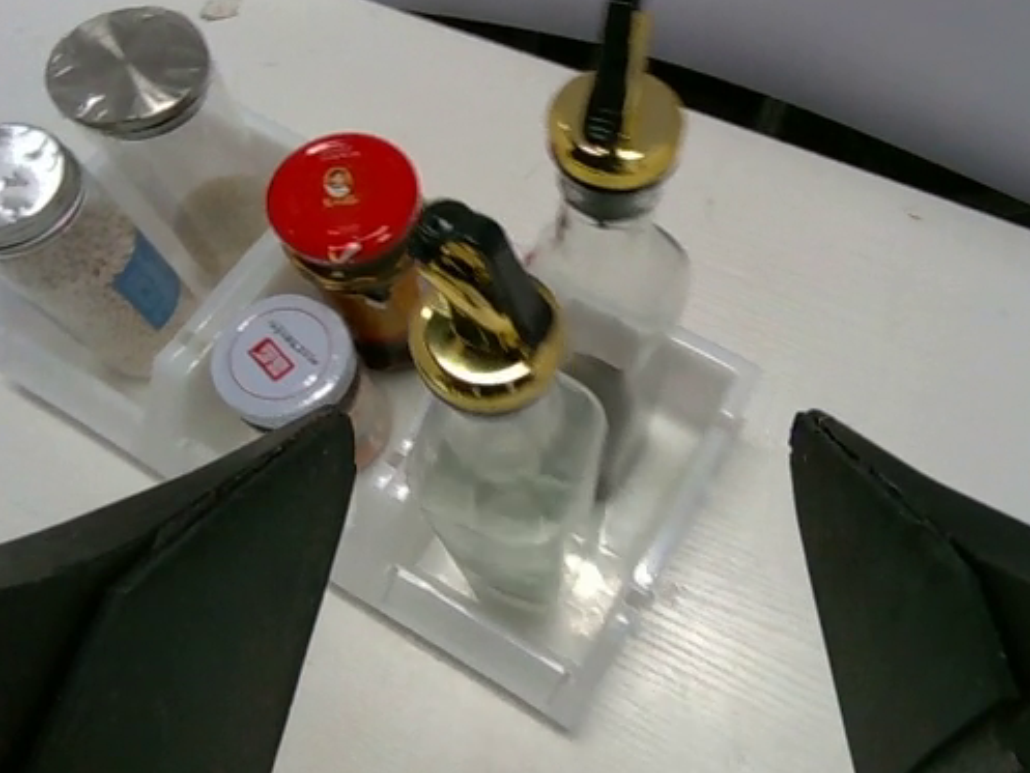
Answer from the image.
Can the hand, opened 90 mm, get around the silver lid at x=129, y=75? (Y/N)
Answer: Y
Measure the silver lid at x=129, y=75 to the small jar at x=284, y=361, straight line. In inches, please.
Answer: 5.6 in
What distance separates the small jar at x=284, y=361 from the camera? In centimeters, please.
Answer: 35.6 cm
